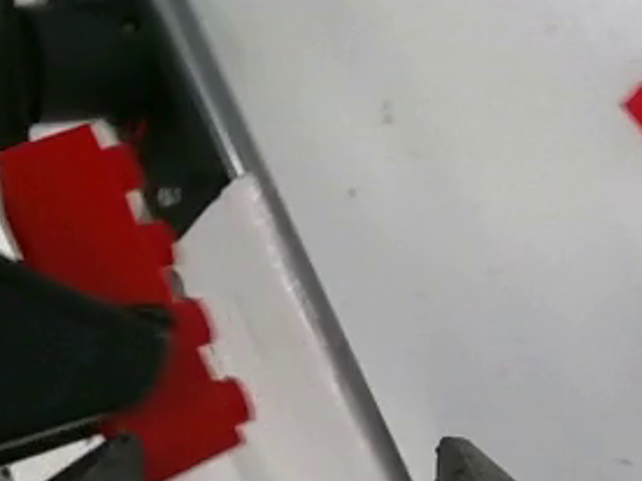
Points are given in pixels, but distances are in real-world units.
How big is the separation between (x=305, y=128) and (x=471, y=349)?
129mm

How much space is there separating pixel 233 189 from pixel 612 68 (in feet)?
0.706

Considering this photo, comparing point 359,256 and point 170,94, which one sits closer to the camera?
point 359,256

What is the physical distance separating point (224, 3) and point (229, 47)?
0.067 ft

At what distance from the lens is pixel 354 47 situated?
0.387 m

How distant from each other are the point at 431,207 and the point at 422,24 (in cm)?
6.9

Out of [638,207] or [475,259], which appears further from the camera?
[475,259]

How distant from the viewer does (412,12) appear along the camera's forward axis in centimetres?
35.9

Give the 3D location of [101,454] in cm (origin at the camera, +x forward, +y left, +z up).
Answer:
(12.8, 3.1, -3.1)

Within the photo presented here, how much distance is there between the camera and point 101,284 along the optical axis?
15.8 centimetres

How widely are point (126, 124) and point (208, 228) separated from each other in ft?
0.259

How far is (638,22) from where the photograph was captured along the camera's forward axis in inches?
11.29

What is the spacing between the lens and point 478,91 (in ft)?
1.113

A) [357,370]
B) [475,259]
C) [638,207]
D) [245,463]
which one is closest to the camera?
[638,207]

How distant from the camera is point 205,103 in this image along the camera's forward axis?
1.533 ft

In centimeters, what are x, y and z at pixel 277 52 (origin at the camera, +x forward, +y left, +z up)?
(42.6, 2.0, 8.4)

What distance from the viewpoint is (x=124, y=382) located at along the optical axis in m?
0.147

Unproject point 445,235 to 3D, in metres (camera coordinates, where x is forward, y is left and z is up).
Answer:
(0.361, -0.049, 0.001)

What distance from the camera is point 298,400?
446 mm

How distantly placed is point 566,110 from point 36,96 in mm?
267

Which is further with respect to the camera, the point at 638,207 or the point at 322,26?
the point at 322,26

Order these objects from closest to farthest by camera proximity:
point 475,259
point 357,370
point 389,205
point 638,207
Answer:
point 638,207, point 475,259, point 389,205, point 357,370

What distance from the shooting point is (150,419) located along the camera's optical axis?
152 mm
